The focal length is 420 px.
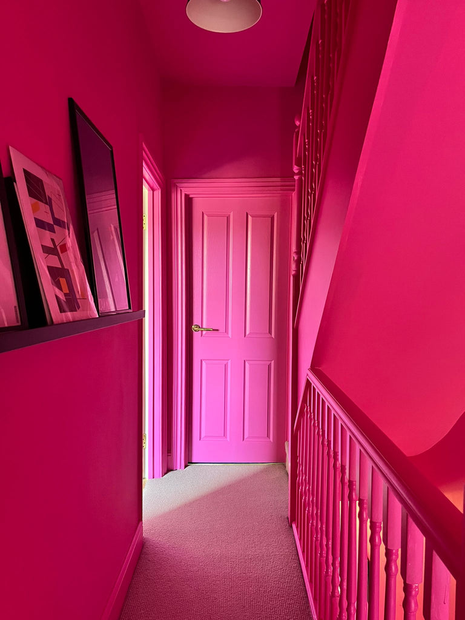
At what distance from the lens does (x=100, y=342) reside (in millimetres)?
1660

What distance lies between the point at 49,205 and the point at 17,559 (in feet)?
2.92

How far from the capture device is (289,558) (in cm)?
223

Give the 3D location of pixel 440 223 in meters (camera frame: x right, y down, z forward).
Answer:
(0.77, -0.32, 1.56)

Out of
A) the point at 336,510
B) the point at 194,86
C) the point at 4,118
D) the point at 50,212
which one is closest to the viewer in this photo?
the point at 4,118

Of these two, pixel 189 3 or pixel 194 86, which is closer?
pixel 189 3

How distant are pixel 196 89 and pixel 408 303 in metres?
2.41

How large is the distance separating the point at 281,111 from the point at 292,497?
2718mm

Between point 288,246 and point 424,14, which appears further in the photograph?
point 288,246

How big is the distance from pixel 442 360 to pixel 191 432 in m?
2.04

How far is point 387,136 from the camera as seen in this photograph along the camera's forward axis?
4.02 feet

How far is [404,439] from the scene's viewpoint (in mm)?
2400

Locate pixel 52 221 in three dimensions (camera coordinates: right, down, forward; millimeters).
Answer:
(-489, -239, 1146)

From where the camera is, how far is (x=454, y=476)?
230 cm

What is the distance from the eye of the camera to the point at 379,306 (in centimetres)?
175

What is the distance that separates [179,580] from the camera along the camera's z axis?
6.75ft

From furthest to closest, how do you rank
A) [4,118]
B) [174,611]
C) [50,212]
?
1. [174,611]
2. [50,212]
3. [4,118]

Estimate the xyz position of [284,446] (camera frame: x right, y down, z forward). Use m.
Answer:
(0.42, 1.09, 3.38)

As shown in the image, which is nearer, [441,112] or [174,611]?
[441,112]

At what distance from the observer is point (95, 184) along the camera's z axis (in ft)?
5.09

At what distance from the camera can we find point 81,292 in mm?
1272

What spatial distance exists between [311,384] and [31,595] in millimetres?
1296

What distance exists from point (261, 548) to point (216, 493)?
2.23 ft
